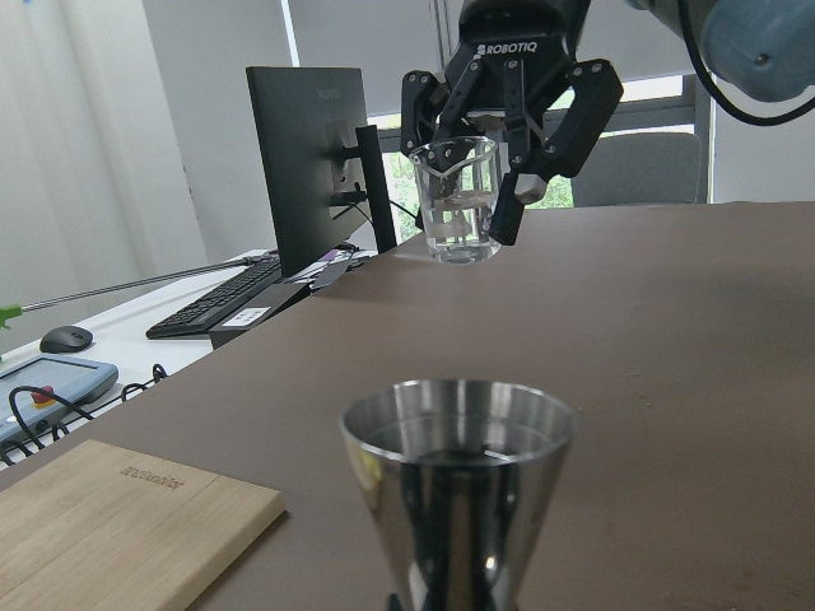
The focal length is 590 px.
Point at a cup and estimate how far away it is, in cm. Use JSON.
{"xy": [456, 168], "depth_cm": 33.4}
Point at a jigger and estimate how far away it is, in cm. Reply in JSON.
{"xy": [456, 505], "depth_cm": 12.0}
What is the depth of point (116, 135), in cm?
231.1
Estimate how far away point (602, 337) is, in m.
0.654
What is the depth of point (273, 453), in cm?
52.2
